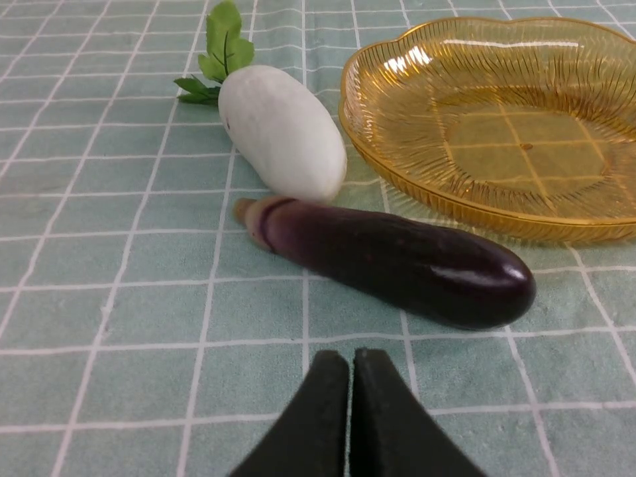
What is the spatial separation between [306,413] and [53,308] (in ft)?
0.761

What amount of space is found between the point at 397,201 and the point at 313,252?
0.079 m

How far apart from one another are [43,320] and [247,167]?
0.480 ft

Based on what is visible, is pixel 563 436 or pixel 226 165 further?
pixel 226 165

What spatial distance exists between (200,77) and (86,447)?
11.88 inches

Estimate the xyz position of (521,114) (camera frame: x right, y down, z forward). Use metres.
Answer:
(0.142, -0.087, 0.415)

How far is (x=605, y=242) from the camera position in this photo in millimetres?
314

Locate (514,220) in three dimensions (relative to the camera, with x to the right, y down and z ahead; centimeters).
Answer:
(9.3, -0.8, 28.0)

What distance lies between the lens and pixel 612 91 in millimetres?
414

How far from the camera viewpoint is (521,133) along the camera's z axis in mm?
397

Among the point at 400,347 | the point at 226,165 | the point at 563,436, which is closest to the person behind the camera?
the point at 563,436

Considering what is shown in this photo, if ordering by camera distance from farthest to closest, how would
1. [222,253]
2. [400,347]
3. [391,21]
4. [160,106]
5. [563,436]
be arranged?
[391,21] > [160,106] > [222,253] > [400,347] > [563,436]

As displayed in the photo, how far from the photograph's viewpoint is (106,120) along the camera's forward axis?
1.352 ft

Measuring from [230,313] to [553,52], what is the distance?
31.1 cm

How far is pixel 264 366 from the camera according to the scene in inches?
10.17

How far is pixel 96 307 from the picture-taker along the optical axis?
11.26 inches

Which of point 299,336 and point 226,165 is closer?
point 299,336

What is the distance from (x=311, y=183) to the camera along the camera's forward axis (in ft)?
1.001

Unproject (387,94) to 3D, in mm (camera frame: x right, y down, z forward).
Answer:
(47, -97, 403)

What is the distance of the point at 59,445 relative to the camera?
23.4cm

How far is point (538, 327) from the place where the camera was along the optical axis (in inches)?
10.72

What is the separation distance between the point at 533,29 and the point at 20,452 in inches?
16.19

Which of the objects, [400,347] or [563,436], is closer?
[563,436]
